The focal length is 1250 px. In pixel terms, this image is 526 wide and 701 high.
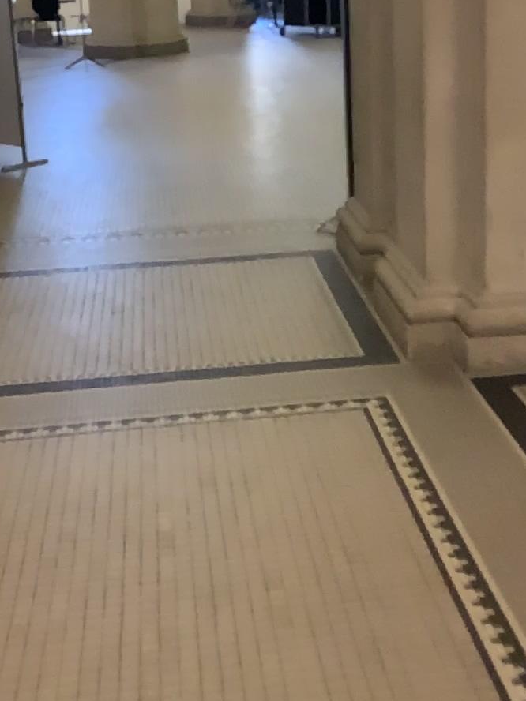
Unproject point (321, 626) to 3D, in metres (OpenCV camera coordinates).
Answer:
(0.13, 0.63, 2.95)

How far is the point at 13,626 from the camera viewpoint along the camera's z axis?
3.02 meters

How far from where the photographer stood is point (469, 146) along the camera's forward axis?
171 inches

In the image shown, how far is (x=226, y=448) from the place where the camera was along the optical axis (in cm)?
396

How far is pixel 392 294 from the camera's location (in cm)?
489

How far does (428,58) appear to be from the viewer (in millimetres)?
4508

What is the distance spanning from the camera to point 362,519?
345cm

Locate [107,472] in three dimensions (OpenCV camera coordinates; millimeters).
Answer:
(-461, 359, 3820)

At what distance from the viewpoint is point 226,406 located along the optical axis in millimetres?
4285

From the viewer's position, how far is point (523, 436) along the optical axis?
13.0ft

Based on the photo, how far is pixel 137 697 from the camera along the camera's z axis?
272cm
